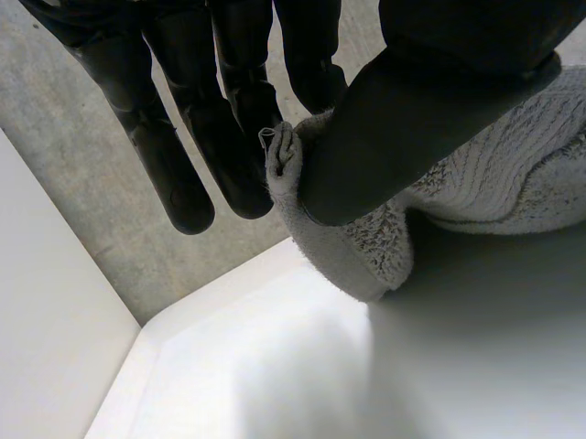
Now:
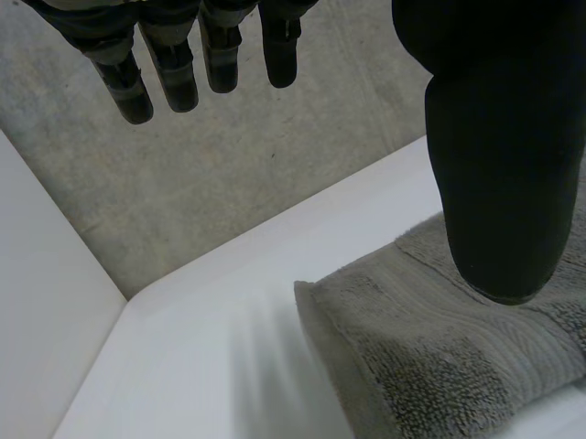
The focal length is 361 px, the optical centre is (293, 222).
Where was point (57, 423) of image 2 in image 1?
out of view
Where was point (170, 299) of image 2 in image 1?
[189, 321]
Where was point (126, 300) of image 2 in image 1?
[140, 326]
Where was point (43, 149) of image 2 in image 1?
[58, 169]
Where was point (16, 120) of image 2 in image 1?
[32, 140]
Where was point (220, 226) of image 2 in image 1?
[237, 245]
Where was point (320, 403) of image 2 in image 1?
[384, 426]
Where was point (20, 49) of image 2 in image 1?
[39, 71]
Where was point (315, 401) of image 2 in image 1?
[378, 424]
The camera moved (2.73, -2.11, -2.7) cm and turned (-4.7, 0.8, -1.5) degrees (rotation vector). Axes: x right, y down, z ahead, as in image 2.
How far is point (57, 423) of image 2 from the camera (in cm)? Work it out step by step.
Same point in image 1: out of view, so can't triangulate
Depth: about 35.7 cm
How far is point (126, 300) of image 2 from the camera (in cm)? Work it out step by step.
Same point in image 1: (140, 326)
Lens distortion: small
Without the rotation = (140, 326) rotated by (4.7, -0.8, 1.5) degrees = (135, 291)
Parallax in x = 135 - 126 = 9 px, too small to triangulate
Depth: about 65.3 cm
